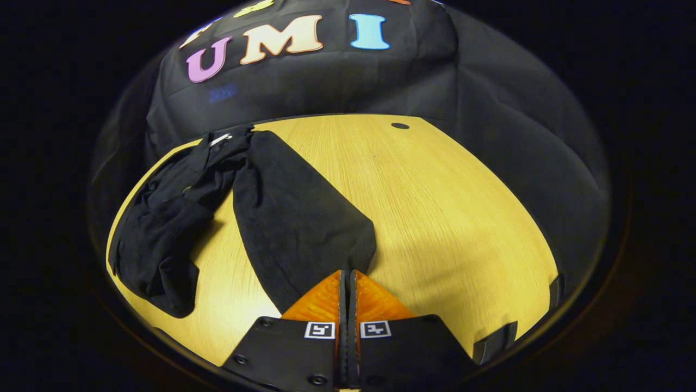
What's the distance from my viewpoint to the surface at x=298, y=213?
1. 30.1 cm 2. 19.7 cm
2.

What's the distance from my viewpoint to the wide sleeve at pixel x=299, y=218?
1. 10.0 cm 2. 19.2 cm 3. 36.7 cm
2.

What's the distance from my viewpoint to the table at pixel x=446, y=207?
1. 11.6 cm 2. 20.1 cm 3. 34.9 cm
2.

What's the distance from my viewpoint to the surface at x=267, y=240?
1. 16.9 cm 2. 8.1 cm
1.

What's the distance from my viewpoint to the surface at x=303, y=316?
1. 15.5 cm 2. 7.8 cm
2.

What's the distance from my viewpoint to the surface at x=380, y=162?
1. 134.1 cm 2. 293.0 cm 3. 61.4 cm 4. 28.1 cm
4.

